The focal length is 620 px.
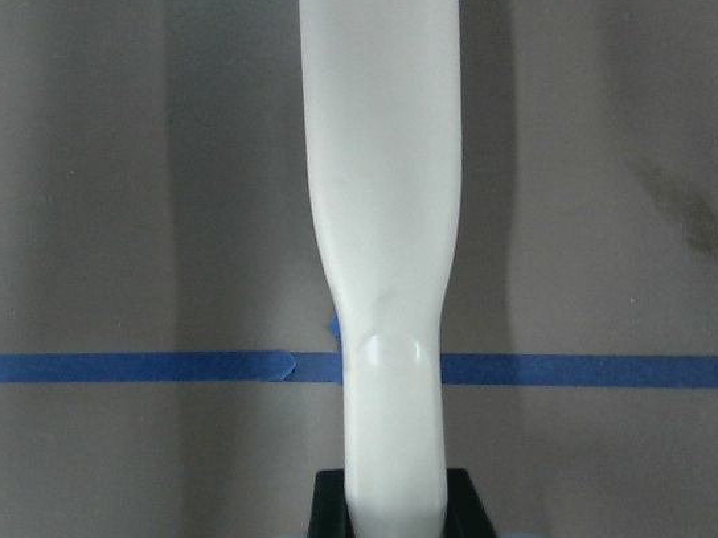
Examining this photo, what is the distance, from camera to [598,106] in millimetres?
197

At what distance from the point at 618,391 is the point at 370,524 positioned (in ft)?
0.336

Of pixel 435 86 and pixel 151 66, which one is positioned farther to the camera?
pixel 151 66

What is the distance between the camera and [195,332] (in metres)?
0.206

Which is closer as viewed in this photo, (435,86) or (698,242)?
(435,86)

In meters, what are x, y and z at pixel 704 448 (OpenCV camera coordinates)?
(0.107, 0.056, 0.190)

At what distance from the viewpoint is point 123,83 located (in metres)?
0.211

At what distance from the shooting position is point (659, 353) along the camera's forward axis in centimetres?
19.2

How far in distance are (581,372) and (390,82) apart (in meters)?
0.110

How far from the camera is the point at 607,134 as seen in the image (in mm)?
196

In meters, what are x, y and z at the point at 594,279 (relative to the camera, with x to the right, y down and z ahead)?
(0.074, 0.003, 0.195)

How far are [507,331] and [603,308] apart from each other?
0.030m

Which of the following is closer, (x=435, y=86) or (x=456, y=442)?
(x=435, y=86)

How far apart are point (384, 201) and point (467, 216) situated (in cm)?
6.2

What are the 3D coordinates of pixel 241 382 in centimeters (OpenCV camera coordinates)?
(-3.9, 3.8, 20.4)

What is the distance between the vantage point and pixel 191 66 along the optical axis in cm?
20.9

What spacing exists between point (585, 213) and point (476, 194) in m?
0.034

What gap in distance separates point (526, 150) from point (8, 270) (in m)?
0.181

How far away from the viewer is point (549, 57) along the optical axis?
199 mm

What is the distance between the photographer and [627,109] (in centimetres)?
19.6

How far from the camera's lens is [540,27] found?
19.9 centimetres
